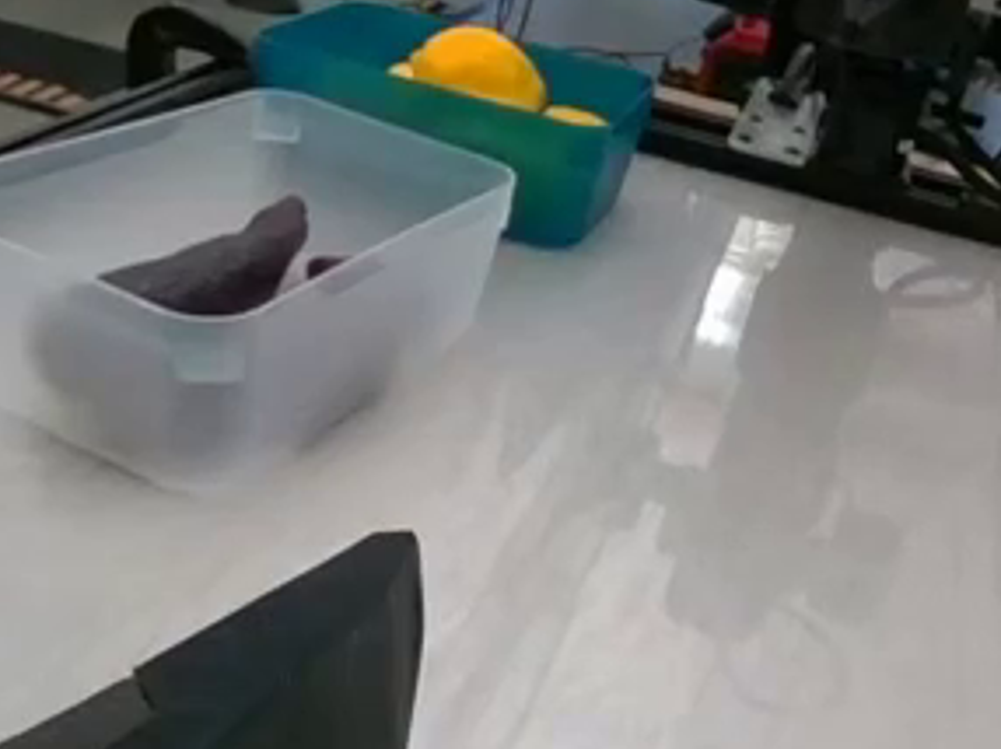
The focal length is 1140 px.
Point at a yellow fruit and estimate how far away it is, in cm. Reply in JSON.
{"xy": [474, 61], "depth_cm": 55.3}
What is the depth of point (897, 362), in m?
0.53
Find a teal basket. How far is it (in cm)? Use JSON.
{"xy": [575, 187], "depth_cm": 54.2}
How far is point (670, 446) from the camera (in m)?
0.43
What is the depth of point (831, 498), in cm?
41.8
